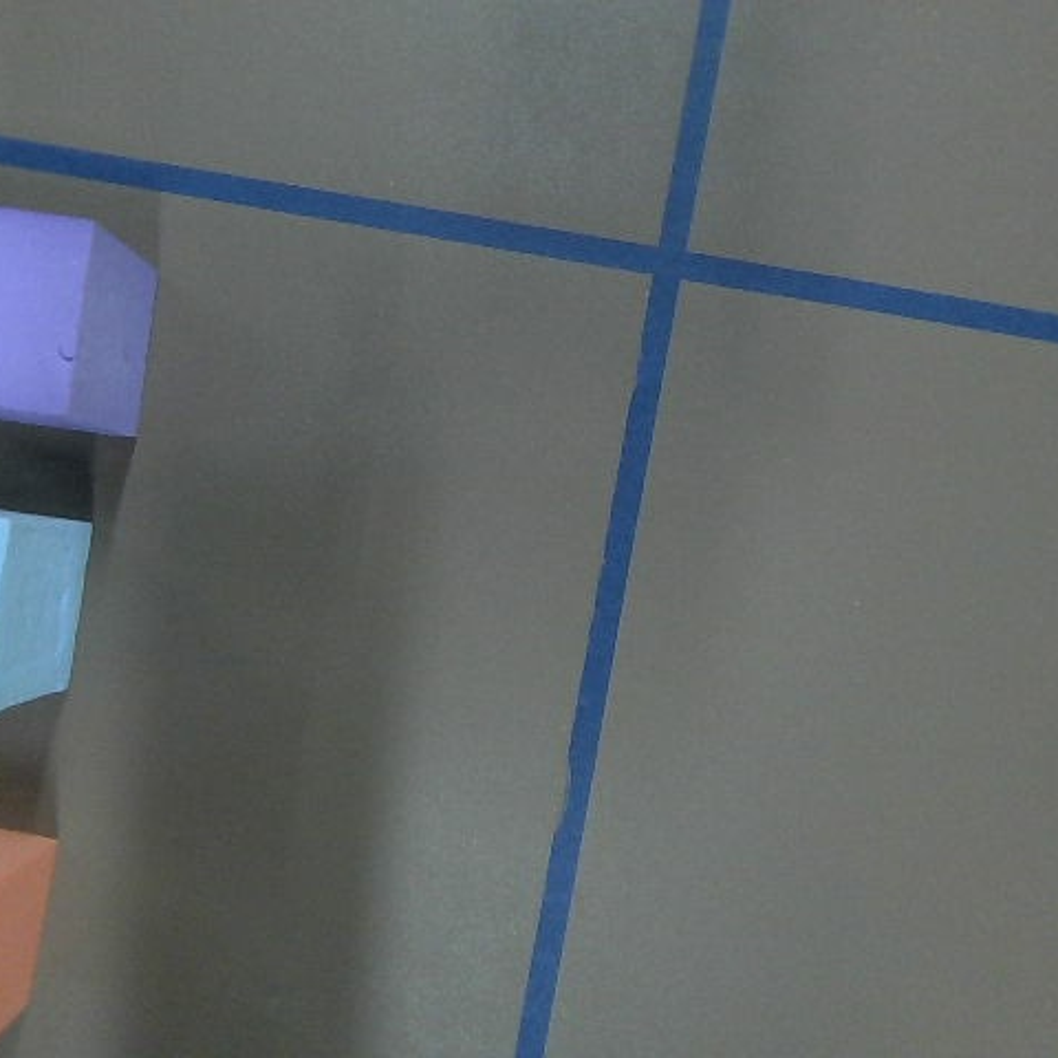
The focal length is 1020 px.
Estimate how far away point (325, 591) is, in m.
0.36
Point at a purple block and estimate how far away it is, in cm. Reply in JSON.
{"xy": [16, 309], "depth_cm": 30.5}
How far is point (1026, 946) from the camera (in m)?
0.36
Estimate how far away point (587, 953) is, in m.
0.36
